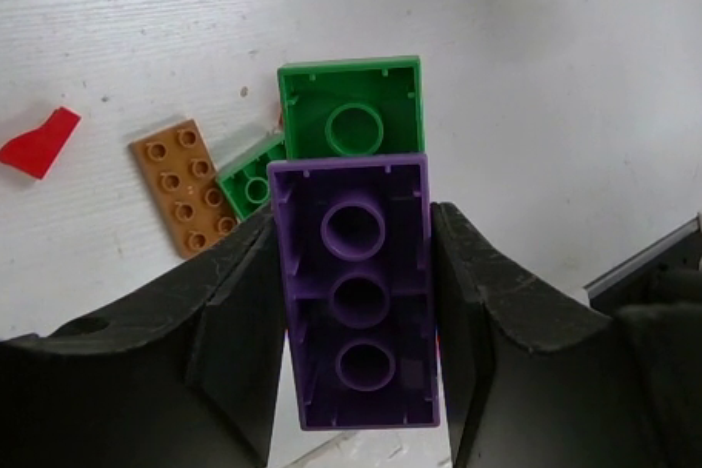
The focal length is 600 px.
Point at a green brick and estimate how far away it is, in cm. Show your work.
Position in the image: (359, 106)
Edge pixels: (284, 112), (421, 103)
Size in the image = sqrt((421 - 284)^2 + (112 - 103)^2) = 137 px
Physical size ≈ 3.1 cm
Depth = focal length * physical size / size in the image = 600 * 3.1 / 137 = 13.6 cm
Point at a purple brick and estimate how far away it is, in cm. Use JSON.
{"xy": [353, 216], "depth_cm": 13.2}
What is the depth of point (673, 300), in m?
0.519
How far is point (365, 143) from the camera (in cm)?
13.8
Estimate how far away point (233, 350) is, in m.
0.090
